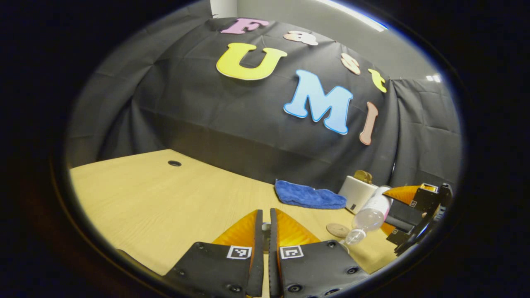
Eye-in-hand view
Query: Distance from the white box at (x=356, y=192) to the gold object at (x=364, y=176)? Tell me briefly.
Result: approx 98 millimetres
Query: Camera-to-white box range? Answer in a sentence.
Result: I'd say 503 millimetres.
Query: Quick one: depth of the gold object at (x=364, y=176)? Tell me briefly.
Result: 513 millimetres, roughly.
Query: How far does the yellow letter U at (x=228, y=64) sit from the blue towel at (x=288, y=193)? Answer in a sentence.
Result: I get 788 millimetres.
